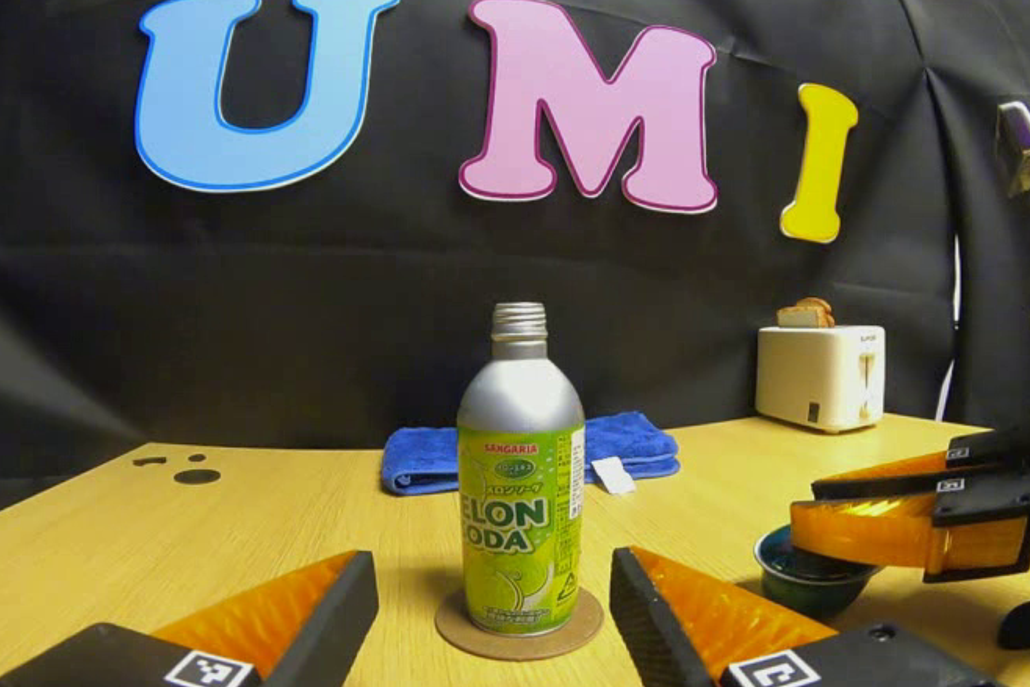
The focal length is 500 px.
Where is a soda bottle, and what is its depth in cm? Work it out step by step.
Location: (518, 490)
Edge pixels: (459, 468), (583, 468)
Span in the image = 583 - 459 = 124 px
Real span ≈ 5.9 cm
Distance from the camera = focal length * real span / span in the image = 500 * 5.9 / 124 = 23.8 cm
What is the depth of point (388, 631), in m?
0.237
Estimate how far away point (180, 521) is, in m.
0.359
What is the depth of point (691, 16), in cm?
56.6
